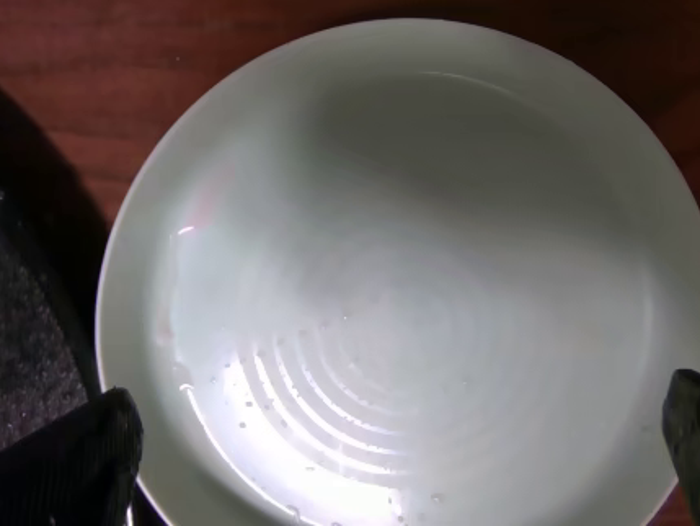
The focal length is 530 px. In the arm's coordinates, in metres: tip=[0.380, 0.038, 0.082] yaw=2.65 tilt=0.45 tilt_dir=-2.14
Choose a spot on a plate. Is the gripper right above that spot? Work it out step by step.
Plate: at (408, 291)
Going straight down, the gripper lands at: (378, 334)
Offset right in the picture ≈ 0.011 m
Offset up in the picture ≈ 0.016 m
Picture right, in the arm's axes = (cos(yaw), sin(yaw)) = (cos(2.65), sin(2.65)) = (-0.882, 0.472)
Picture up, in the arm's axes = (-sin(yaw), cos(yaw)) = (-0.472, -0.882)
Move = offset right × picture right + offset up × picture up = 0.011 × (-0.882, 0.472) + 0.016 × (-0.472, -0.882) = (-0.017, -0.009) m
Target = tip + move = (0.380, 0.038) + (-0.017, -0.009) = (0.363, 0.029) m
Distance to move = √((-0.017)² + (-0.009)²) = 0.019 m
Lined up (within 0.02 m)? 0.019 < 0.02, so yes
